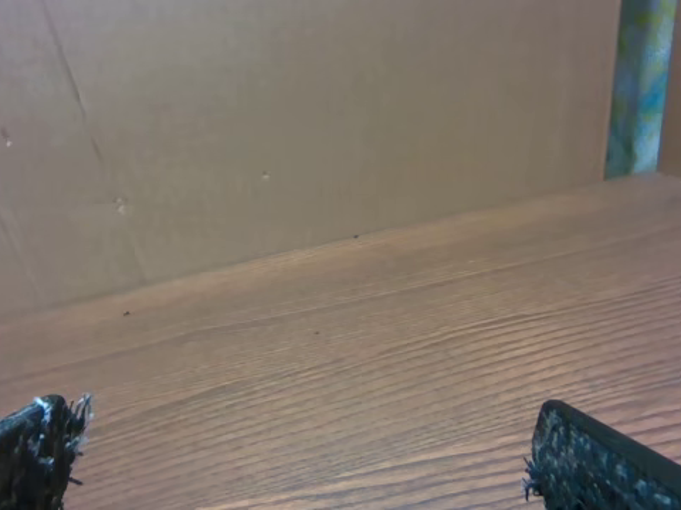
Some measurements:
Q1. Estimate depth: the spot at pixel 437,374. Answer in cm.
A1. 37.7 cm

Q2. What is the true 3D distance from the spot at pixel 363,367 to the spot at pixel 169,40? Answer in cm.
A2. 42.8 cm

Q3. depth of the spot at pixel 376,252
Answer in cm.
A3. 59.4 cm

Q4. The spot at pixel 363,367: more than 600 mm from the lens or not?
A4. no

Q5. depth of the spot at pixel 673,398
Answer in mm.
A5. 322 mm

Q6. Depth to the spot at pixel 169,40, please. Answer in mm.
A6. 520 mm

